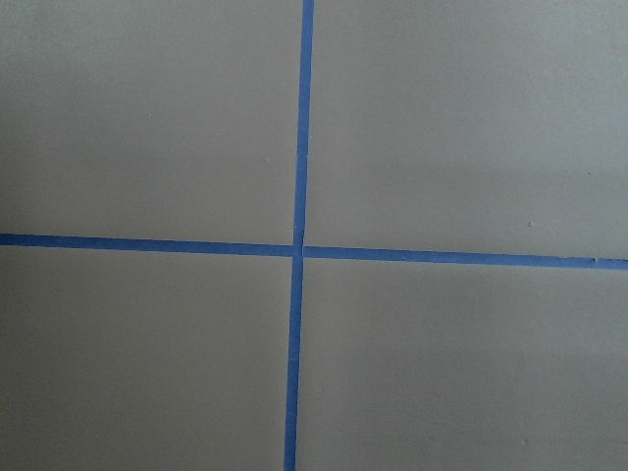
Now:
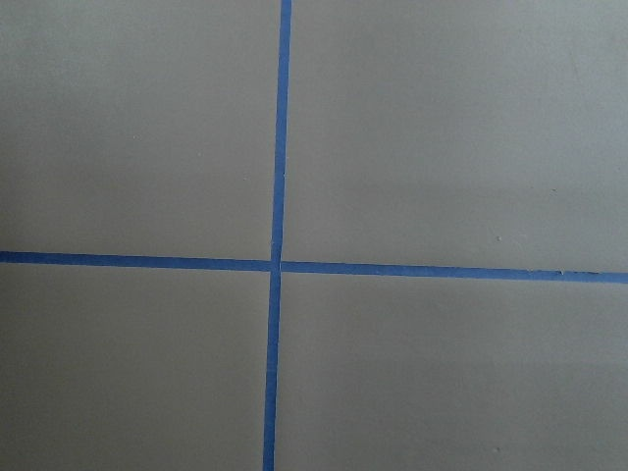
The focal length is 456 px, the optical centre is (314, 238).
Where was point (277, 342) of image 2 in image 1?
[299, 330]
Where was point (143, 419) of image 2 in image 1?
[161, 408]
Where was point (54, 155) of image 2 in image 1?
[65, 133]
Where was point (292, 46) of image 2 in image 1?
[316, 19]
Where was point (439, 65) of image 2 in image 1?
[470, 40]
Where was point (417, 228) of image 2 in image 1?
[446, 212]
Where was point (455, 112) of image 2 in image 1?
[487, 90]
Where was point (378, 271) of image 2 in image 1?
[404, 257]
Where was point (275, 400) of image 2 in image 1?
[297, 390]
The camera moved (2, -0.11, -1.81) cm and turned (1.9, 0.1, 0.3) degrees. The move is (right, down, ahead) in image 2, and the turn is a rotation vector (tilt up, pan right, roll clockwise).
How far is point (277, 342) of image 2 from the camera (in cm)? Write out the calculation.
Same point in image 1: (299, 330)
Lens distortion: small
With the camera's turn undone = (299, 330) rotated by (-1.9, -0.1, -0.3) degrees = (299, 346)
Shift in x = 299 − 277 = 22 px
Pixels from centre = 299 − 314 = -15 px
Depth = (focal length × move right − pixels from centre × move ahead) ÷ shift = (456 × 2 − (-15) × (-1.81)) ÷ 22 = (912 − 27.15) ÷ 22 = 884.85 ÷ 22 = 40.2 cm
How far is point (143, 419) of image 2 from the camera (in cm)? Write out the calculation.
Same point in image 1: (161, 408)
Lens distortion: small
With the camera's turn undone = (161, 408) rotated by (-1.9, -0.1, -0.3) degrees = (159, 426)
Shift in x = 159 − 143 = 16 px
Pixels from centre = 159 − 314 = -155 px
Depth = (focal length × move right − pixels from centre × move ahead) ÷ shift = (456 × 2 − (-155) × (-1.81)) ÷ 16 = (912 − 280.55) ÷ 16 = 631.45 ÷ 16 = 39.5 cm
